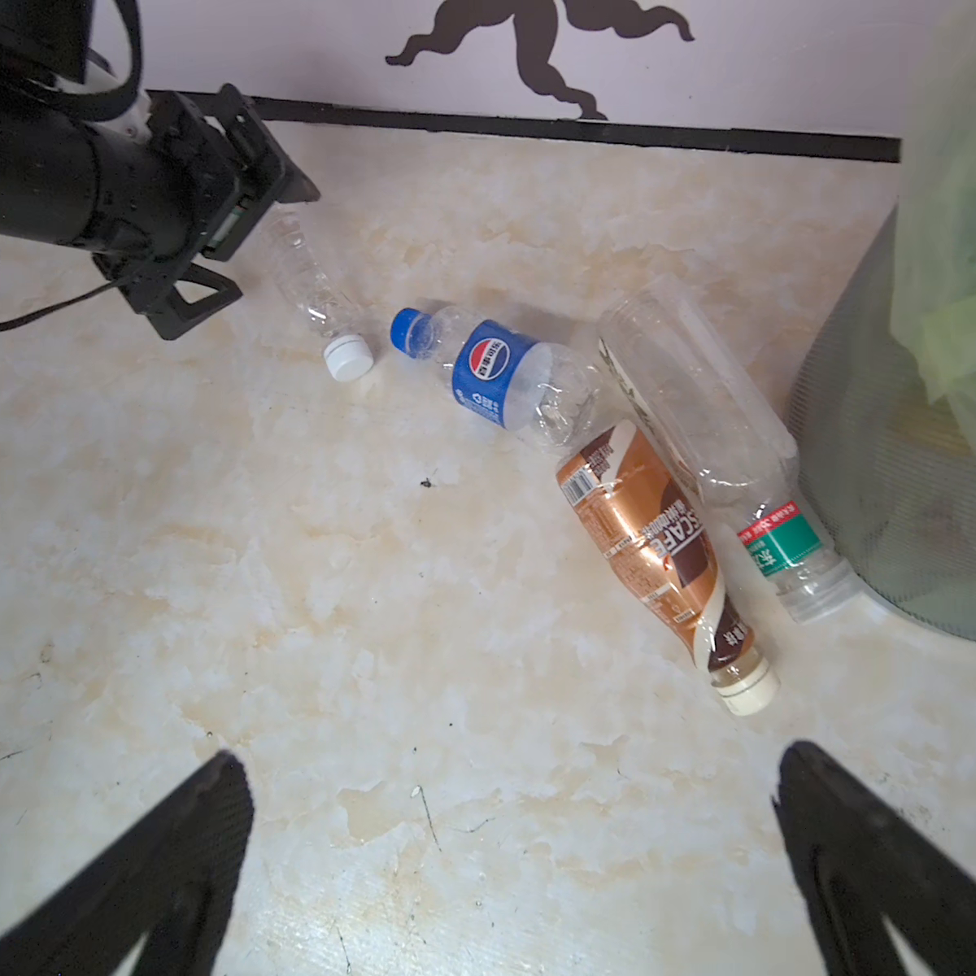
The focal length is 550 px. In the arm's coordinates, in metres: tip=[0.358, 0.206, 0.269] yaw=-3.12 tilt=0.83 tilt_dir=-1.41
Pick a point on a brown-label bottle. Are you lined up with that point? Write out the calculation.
Brown-label bottle: pixel (629, 503)
Where the gripper would land if it went straight down: (570, 707)
Offset right in the image ≈ 0.039 m
Offset up in the image ≈ 0.100 m
Image right, in the arm's axes = (cos(yaw), sin(yaw)) = (cos(-3.12), sin(-3.12)) = (-1.000, -0.022)
Image up, in the arm's axes = (-sin(yaw), cos(yaw)) = (0.022, -1.000)
Move = offset right · image right + offset up · image up = 0.039 · (-1.000, -0.022) + 0.100 · (0.022, -1.000) = (-0.037, -0.101) m
Goal = tip + move = (0.358, 0.206) + (-0.037, -0.101) = (0.321, 0.105) m
Distance to move = √((-0.037)² + (-0.101)²) = 0.108 m
Lined up (within 0.02 m)? 0.108 ≥ 0.02, so no
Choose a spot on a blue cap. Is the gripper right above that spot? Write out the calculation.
Blue cap: pixel (407, 316)
Where the gripper would land if it went straight down: (570, 707)
Offset right in the image ≈ -0.104 m
Offset up in the image ≈ 0.242 m
Image right, in the arm's axes = (cos(yaw), sin(yaw)) = (cos(-3.12), sin(-3.12)) = (-1.000, -0.022)
Image up, in the arm's axes = (-sin(yaw), cos(yaw)) = (0.022, -1.000)
Move = offset right · image right + offset up · image up = -0.104 · (-1.000, -0.022) + 0.242 · (0.022, -1.000) = (0.109, -0.240) m
Goal = tip + move = (0.358, 0.206) + (0.109, -0.240) = (0.467, -0.034) m
Distance to move = √(0.109² + (-0.240)²) = 0.264 m
Lined up (within 0.02 m)? 0.264 ≥ 0.02, so no
